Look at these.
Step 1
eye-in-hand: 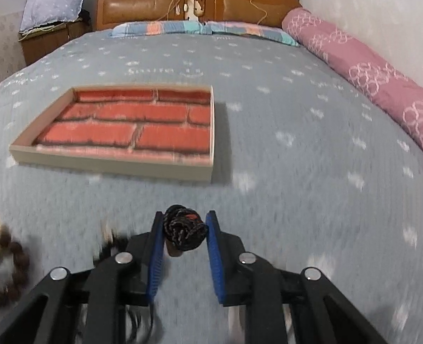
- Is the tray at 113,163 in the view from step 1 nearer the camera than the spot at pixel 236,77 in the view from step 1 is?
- Yes.
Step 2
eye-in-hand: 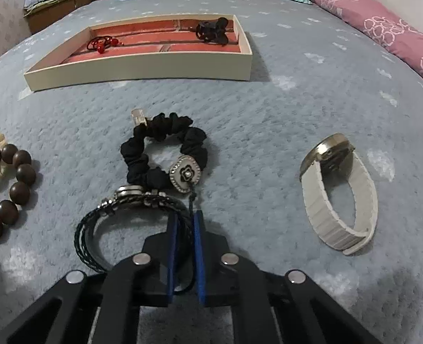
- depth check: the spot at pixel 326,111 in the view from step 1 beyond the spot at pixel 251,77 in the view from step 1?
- No.
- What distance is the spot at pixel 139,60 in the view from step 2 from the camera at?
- 216 mm.
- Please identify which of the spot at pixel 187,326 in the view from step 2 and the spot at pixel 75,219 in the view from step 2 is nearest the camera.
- The spot at pixel 187,326 in the view from step 2.
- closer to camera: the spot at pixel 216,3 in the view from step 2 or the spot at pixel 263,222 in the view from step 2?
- The spot at pixel 263,222 in the view from step 2.
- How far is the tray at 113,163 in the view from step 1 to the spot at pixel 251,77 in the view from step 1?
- 505 mm.
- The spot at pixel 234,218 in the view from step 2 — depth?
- 133 mm.
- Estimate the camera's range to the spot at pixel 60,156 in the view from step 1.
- 250 mm.
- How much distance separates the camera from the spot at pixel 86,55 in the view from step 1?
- 780 mm.
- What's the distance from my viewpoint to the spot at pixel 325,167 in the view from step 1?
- 316 mm.
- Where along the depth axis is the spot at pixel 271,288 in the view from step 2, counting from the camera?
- 73 mm.
